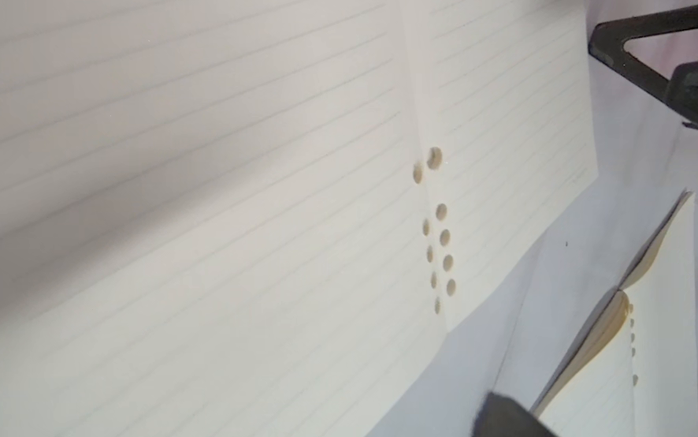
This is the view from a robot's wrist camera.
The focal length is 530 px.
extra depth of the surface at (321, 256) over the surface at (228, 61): 36 mm
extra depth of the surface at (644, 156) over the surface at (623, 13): 52 mm
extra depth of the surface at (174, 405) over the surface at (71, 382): 21 mm
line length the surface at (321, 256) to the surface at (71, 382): 75 mm
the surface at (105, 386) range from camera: 112 mm
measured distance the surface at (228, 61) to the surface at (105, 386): 74 mm
